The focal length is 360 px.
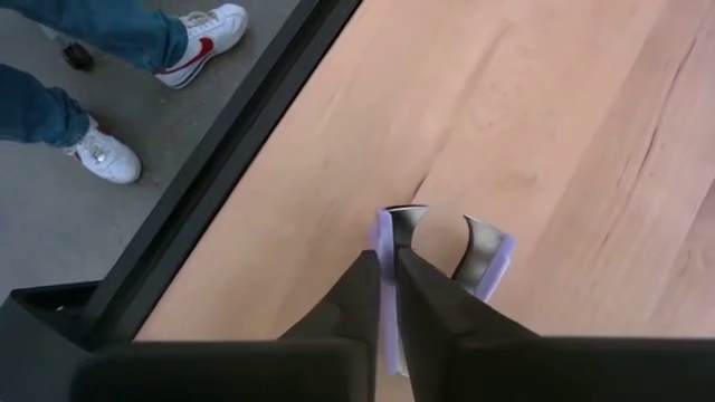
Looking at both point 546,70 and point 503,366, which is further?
point 546,70

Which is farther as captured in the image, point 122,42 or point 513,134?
point 122,42

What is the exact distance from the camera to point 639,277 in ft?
0.428

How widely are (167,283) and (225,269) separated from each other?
0.020 metres

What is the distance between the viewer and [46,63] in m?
1.020

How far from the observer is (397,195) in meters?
0.131

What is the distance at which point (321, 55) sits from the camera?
0.137 m

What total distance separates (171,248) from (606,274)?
156 mm

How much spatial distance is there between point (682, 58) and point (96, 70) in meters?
1.271

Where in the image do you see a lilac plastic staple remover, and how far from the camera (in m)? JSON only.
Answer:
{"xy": [491, 259], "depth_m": 0.124}

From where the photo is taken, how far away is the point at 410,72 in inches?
5.43

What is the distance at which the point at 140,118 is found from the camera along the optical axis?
1.003 m

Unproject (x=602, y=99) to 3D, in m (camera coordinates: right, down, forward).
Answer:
(0.096, -0.040, 0.139)

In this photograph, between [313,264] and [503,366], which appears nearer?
[503,366]

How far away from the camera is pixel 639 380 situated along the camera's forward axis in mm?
35

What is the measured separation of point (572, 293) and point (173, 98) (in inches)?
43.66

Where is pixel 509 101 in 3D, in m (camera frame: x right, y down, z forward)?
(0.059, -0.039, 0.138)

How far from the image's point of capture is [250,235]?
128 mm
